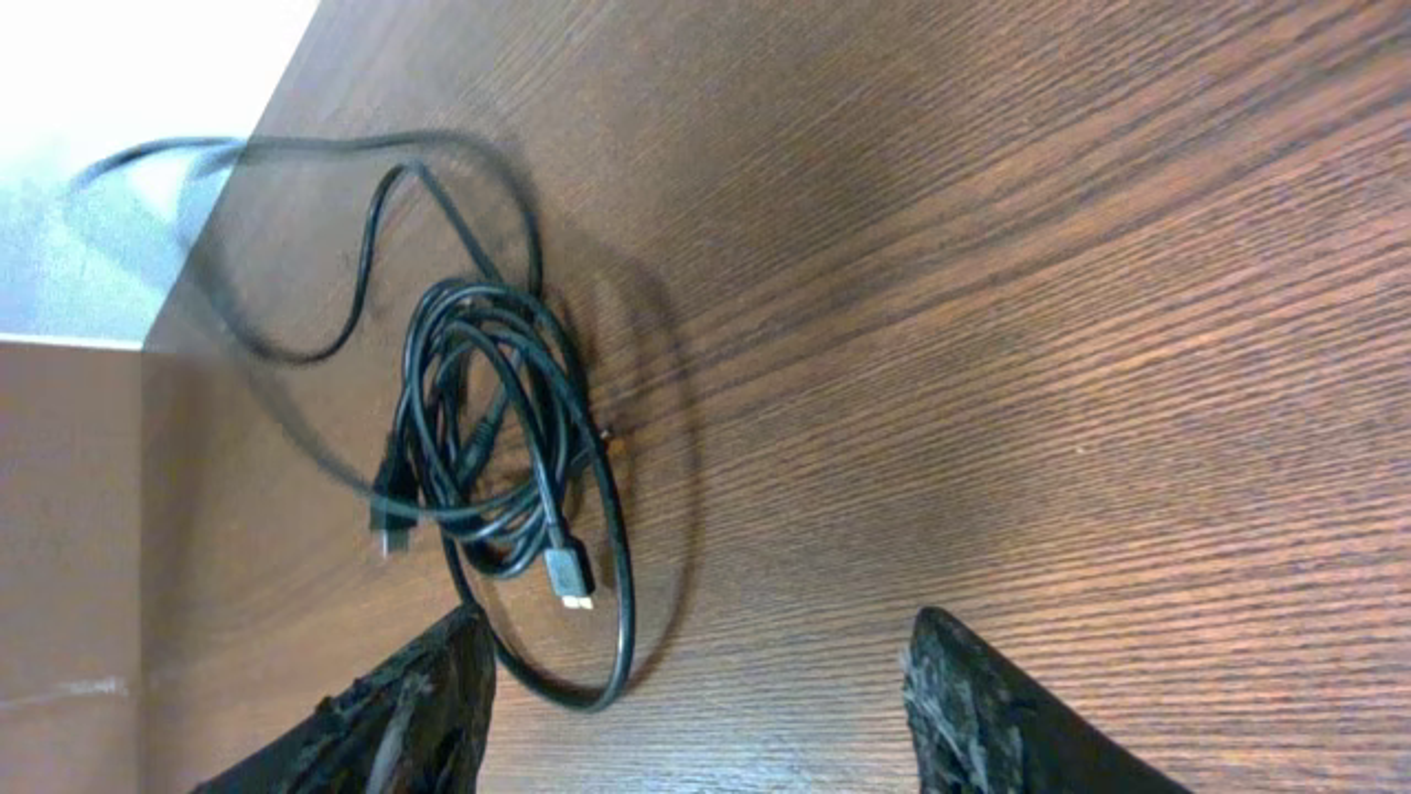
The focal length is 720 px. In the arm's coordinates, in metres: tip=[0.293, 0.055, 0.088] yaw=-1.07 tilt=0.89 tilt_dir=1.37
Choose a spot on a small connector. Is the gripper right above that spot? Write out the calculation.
Small connector: pixel (565, 561)
Where the gripper would land: (992, 575)
Offset right in the image ≈ -0.144 m
Offset up in the image ≈ -0.009 m
Image right, in the arm's axes = (cos(yaw), sin(yaw)) = (cos(-1.07), sin(-1.07)) = (0.480, -0.877)
Image up, in the arm's axes = (-sin(yaw), cos(yaw)) = (0.877, 0.480)
Move = offset right × image right + offset up × image up = -0.144 × (0.480, -0.877) + (-0.009) × (0.877, 0.480) = (-0.077, 0.122) m
Target = tip + move = (0.293, 0.055) + (-0.077, 0.122) = (0.216, 0.177) m
Length of the move = √((-0.077)² + 0.122²) = 0.144 m
Lined up (within 0.02 m)? 0.144 ≥ 0.02, so no
